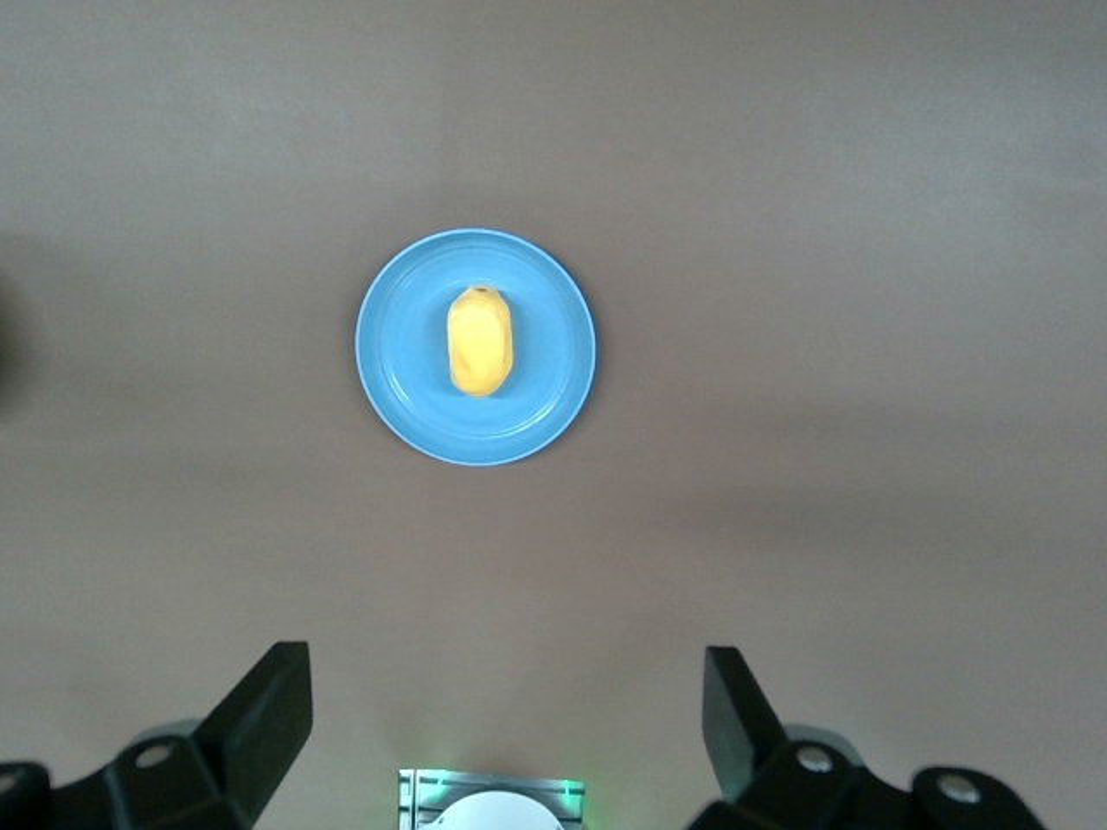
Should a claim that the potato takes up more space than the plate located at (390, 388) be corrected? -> Yes
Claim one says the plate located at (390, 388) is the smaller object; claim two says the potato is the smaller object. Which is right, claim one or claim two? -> Claim two
